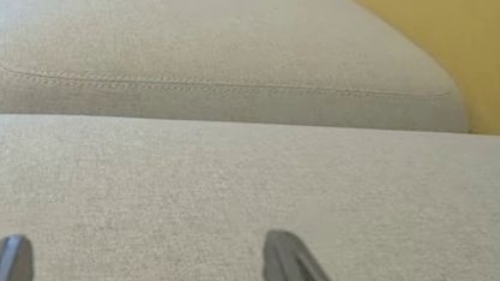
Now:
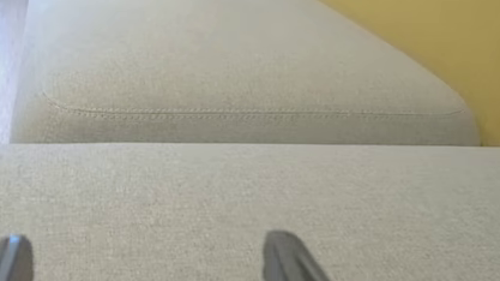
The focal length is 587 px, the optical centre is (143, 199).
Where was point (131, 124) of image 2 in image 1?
[87, 92]
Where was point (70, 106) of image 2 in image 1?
[17, 69]
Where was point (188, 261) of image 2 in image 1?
[146, 279]
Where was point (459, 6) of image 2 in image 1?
out of view
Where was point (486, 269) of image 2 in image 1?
out of view
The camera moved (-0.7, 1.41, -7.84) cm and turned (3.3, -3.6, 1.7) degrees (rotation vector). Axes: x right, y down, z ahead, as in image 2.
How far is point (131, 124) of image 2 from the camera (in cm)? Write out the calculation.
Match in image 1: (87, 92)
Lens distortion: small
With the camera's turn undone = (87, 92) rotated by (-3.3, 3.6, -1.7) degrees = (122, 128)
Parallax in x = 122 − 131 = -9 px, too small to triangulate
Depth ≈ 64.3 cm
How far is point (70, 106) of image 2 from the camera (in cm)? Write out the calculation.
Match in image 1: (17, 69)
Lens distortion: small
With the camera's turn undone = (17, 69) rotated by (-3.3, 3.6, -1.7) degrees = (53, 108)
Parallax in x = 53 − 70 = -17 px
Pixels from centre = 53 − 143 = -90 px
Depth = (focal length × move right − pixels from centre × move ahead) / parallax = (587 × (-0.7) − (-90) × (-7.84)) / (-17) = (-410.9 − 705.6) / (-17) = -1116.5 / (-17) = 65.7 cm
